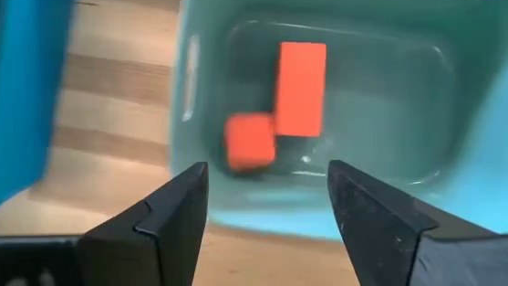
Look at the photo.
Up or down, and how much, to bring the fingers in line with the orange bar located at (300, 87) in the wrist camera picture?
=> Up: 0.9 cm.
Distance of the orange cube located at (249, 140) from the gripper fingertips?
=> 8.5 cm.
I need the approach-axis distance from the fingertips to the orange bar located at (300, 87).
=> 9.4 cm.
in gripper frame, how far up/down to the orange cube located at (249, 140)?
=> Down: 2.3 cm.
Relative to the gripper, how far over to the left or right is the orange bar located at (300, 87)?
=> Right: 2.7 cm.
